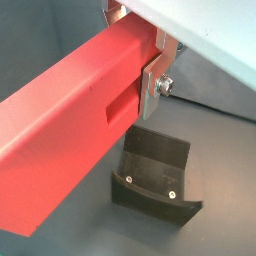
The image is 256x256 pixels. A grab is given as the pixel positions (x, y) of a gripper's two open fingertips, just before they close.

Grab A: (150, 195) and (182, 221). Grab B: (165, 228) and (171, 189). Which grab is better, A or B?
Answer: B

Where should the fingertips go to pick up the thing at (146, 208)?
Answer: [[146, 227], [152, 185]]

